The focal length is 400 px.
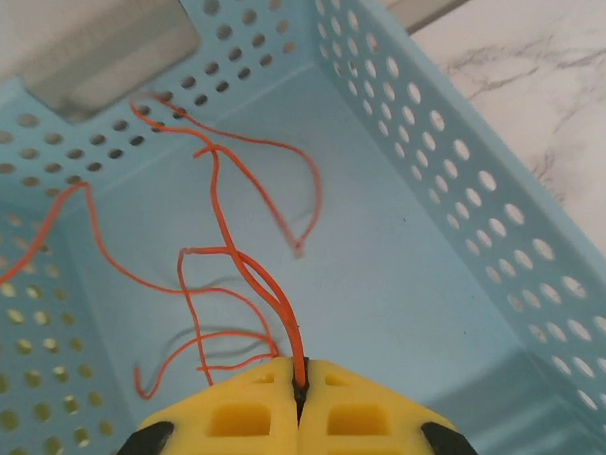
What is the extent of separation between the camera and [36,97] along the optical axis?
17.8 cm

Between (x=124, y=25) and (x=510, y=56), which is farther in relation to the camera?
(x=510, y=56)

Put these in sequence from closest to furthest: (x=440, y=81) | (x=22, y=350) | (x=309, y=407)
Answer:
1. (x=309, y=407)
2. (x=440, y=81)
3. (x=22, y=350)

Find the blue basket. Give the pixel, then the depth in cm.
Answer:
(457, 216), 18.2 cm

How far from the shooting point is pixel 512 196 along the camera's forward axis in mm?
137

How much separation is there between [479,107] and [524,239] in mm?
110

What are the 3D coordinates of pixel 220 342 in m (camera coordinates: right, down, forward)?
(-0.044, 0.061, 0.208)

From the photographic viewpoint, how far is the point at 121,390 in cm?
20.9

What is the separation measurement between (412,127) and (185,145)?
0.444ft

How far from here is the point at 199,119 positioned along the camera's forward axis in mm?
232

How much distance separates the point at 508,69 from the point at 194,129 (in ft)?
0.61

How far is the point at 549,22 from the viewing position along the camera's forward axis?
231 millimetres

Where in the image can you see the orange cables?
(215, 187)

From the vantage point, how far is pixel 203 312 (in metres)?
0.21

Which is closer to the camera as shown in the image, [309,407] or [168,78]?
[309,407]

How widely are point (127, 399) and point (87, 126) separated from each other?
144 mm

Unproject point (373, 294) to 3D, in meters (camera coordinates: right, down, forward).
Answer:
(0.036, 0.034, 0.203)

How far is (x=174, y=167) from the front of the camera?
237mm

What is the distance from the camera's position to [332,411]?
0.07 m
